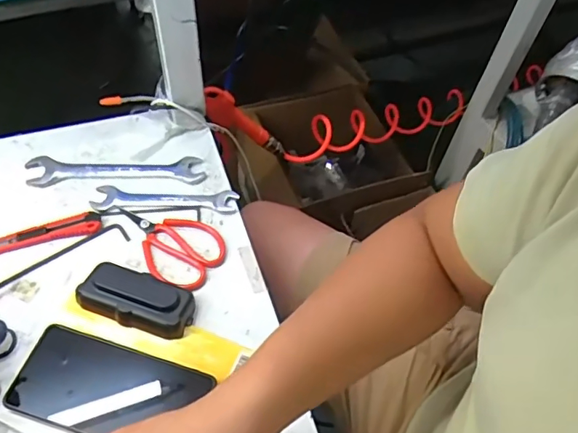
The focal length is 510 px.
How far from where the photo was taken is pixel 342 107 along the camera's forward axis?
1151 millimetres

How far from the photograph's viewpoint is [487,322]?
1.038 ft

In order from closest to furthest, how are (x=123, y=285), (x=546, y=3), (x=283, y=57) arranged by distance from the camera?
1. (x=123, y=285)
2. (x=546, y=3)
3. (x=283, y=57)

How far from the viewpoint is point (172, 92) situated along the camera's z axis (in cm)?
60.3

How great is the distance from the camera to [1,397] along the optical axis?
0.452 m

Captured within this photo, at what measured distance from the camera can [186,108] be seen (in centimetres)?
61.7

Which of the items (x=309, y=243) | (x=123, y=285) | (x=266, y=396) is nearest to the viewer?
(x=266, y=396)

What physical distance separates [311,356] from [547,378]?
5.43 inches

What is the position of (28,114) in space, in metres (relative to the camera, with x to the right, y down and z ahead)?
(-0.693, -0.272, 1.376)

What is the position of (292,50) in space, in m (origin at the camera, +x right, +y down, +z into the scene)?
(0.009, -0.426, 1.316)

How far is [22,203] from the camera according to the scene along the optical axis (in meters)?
0.569

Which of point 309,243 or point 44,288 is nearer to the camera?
point 44,288

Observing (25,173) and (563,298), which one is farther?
(25,173)

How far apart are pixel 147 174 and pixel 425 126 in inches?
26.55

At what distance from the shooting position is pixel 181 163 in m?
0.609

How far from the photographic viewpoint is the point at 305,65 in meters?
1.383

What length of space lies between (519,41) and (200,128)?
0.590 m

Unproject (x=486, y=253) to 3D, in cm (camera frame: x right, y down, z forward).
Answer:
(13.1, 2.4, 34.1)

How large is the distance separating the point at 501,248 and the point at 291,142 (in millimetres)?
944

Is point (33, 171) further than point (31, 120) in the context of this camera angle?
No

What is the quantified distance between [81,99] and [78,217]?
0.897m

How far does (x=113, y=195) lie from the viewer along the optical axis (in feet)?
1.892

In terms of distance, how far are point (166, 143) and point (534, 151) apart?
43.1cm
